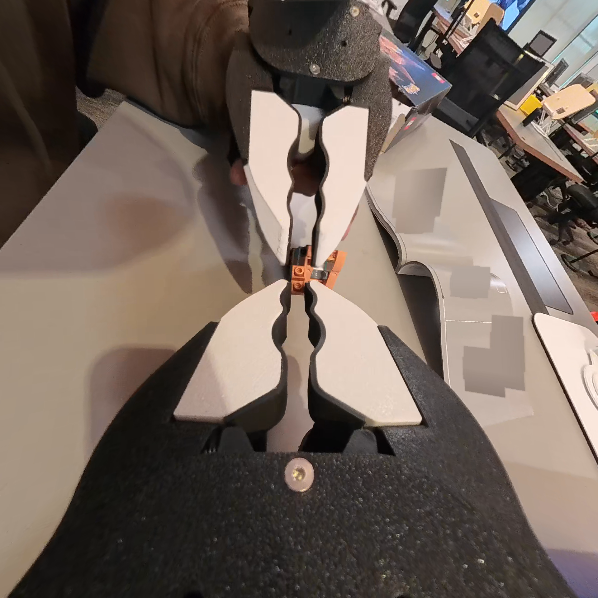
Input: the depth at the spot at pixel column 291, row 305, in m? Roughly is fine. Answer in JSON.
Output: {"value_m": 0.22}
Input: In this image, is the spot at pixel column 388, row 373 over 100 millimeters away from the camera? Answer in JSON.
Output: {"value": false}
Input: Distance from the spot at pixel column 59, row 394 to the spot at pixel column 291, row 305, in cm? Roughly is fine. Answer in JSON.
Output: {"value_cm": 16}
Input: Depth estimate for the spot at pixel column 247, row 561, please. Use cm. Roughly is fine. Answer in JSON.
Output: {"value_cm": 4}
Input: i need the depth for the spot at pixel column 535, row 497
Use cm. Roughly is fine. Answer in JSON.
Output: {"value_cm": 22}
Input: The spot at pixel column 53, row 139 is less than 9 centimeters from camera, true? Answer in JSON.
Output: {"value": false}
